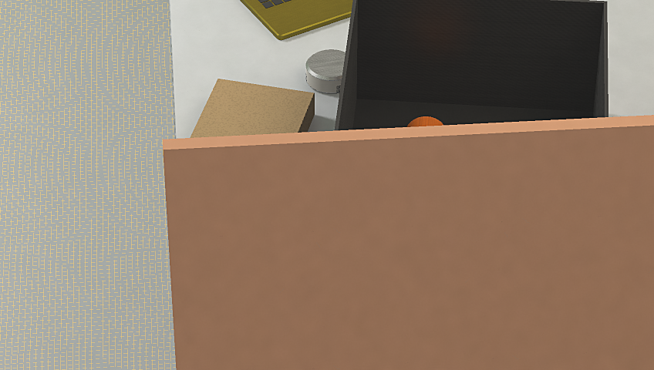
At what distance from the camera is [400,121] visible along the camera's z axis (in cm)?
362.7

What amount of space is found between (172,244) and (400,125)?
0.96 m

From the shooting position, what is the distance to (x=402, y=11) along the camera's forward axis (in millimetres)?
3554

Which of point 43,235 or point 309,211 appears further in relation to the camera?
point 43,235

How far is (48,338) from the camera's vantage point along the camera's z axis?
4.12 metres

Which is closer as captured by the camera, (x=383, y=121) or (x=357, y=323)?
(x=357, y=323)

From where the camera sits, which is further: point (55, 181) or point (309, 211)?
point (55, 181)

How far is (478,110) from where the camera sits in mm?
3650

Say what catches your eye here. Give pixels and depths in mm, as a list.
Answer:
- can [325, 71]: 3679 mm

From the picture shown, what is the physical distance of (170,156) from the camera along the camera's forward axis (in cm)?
264.3

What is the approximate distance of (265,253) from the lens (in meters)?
2.75

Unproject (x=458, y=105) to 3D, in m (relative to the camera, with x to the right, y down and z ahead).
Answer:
(0.216, -0.131, 3.661)

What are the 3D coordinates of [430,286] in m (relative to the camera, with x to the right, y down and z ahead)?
(0.131, 0.128, 2.810)

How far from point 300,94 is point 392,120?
15.7cm

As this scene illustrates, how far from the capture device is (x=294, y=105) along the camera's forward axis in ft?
11.78

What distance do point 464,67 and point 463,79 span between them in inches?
0.92

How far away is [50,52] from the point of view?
480.2 cm

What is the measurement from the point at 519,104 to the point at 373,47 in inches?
10.27
